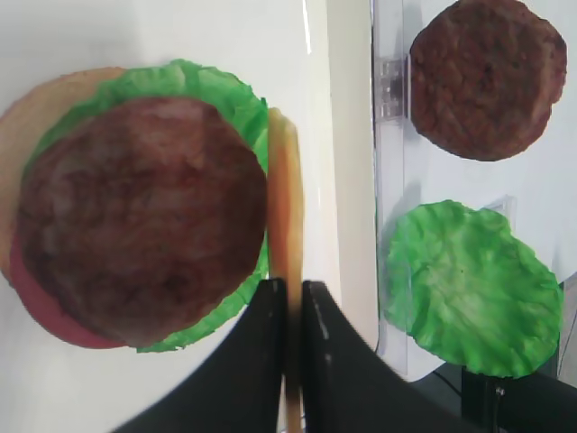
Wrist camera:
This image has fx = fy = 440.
Prompt: depth from camera for the patty located at (140,222)
Answer in cm.
Response: 15.7 cm

Prompt: I'm trying to figure out if the surface at (38,57) or the surface at (340,297) is closer to the camera. Which?
Response: The surface at (38,57)

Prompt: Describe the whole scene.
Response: A gripper's dark fingers hold a thin orange-tan item edge-on over a white surface. On the left is a partly built toy burger with a brown patty on top of green lettuce and other layers. On the right, another brown patty and another piece of lettuce lie near clear plastic holders.

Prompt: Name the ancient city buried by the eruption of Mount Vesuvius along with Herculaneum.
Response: Pompeii

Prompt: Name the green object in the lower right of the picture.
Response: A toy lettuce leaf

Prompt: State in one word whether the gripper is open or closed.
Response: Closed

Prompt: Need to know the nearer one: the surface at (121,182) or the surface at (404,346).
Response: The surface at (121,182)

